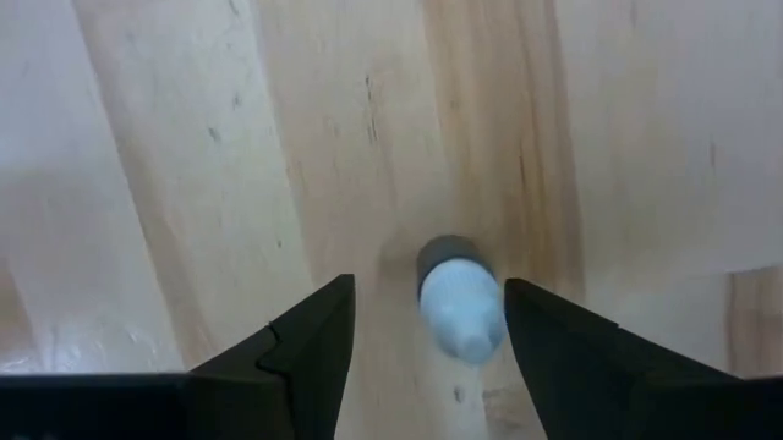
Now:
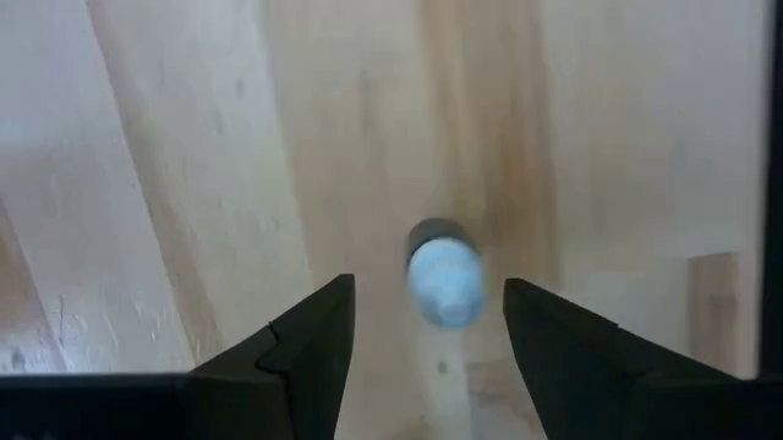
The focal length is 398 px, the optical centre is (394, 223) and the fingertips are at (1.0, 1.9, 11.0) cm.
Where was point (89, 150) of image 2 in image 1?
[83, 170]
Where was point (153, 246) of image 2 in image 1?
[147, 266]
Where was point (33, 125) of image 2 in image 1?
[26, 145]
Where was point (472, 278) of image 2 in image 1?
[491, 307]
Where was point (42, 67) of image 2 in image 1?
[33, 86]
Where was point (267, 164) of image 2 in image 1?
[267, 179]
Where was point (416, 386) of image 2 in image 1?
[431, 417]
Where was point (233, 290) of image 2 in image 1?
[232, 312]
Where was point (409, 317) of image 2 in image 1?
[424, 347]
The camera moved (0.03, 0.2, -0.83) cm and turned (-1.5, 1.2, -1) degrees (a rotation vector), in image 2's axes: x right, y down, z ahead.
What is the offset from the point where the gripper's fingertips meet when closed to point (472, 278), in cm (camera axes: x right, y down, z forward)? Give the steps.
Same point in image 1: (491, 307)
Lens distortion: small, but the shift is too small to rely on once the turn is undone
Depth ≈ 9.5 cm
Right of the camera = (x - centre x) · depth / focal length = (472 - 394) · 9.5 / 398 = 1.9 cm
Down from the camera = (y - centre y) · depth / focal length = (278 - 223) · 9.5 / 398 = 1.3 cm
Offset = (right, down, depth) - fingertips = (1.9, 1.3, 9.5) - (1.0, 1.9, 11.0) = (0.9, -0.6, -1.5) cm
Is that point where the fingertips would close? maybe
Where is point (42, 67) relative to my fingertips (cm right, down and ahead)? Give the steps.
Same point in image 1: (33, 86)
Lens distortion: small
Corrected for the turn = (33, 86) rotated by (1.5, -1.2, 1) degrees = (16, 65)
Shift in x = 16 - 42 = -26 px
Pixels from centre = 16 - 394 = -378 px
Depth = (focal length · move right - pixels from centre · move ahead) / shift = (398 · 0.03 - (-378) · (-0.83)) / (-26) = (11.94 - 313.74) / (-26) = -301.8 / (-26) = 11.6 cm
Right of the camera ≈ -10.4 cm
Down from the camera ≈ -4.6 cm
Offset = (right, down, depth) - fingertips = (-10.4, -4.6, 11.6) - (1.0, 1.9, 11.0) = (-11.4, -6.5, 0.6) cm
Is that point where the fingertips would close? no
